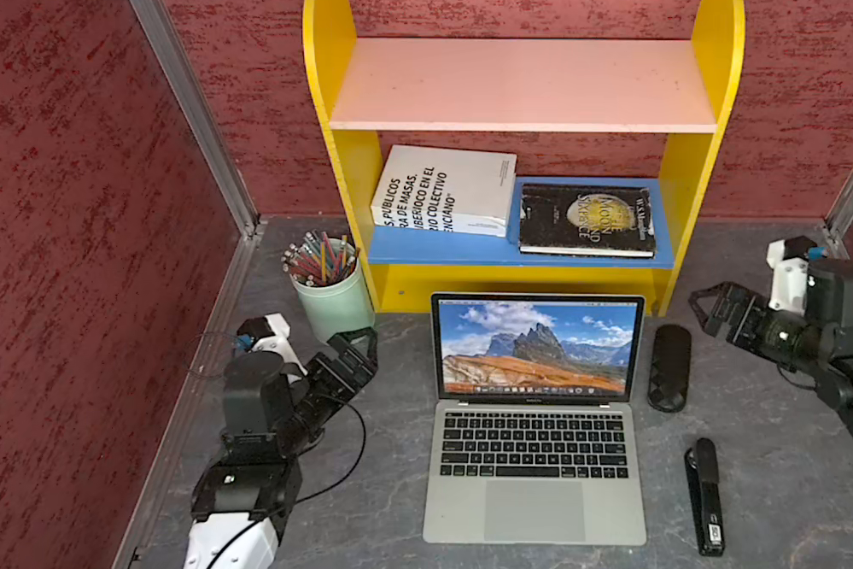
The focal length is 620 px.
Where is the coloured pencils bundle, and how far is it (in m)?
(320, 259), 0.968 m
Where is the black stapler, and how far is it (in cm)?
(710, 534), 82.1 cm
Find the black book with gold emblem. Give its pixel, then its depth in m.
(587, 221), 1.009 m
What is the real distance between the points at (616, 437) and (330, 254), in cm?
53.4
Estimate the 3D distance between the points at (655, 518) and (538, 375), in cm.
25.9
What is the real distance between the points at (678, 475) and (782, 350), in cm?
32.2
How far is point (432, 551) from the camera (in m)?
0.84
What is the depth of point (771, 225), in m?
1.23
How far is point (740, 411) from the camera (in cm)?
98.1
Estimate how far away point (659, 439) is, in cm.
94.6
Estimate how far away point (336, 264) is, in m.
0.99
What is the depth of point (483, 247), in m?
0.99
